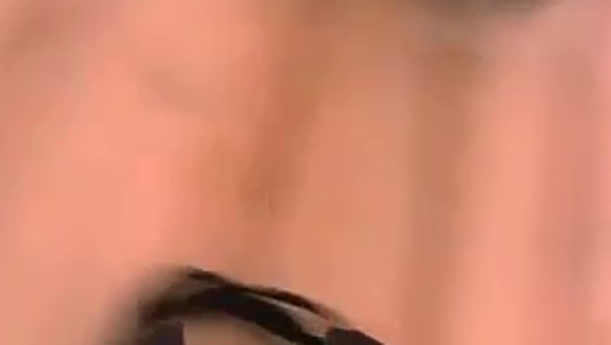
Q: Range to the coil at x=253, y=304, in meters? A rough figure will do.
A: 0.26 meters.
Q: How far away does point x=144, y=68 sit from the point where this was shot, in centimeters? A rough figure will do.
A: 29 centimeters.
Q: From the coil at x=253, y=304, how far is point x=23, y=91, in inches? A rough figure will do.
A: 5 inches.
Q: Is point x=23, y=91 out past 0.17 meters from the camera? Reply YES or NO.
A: YES.
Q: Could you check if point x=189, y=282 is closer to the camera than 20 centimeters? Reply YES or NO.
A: NO.
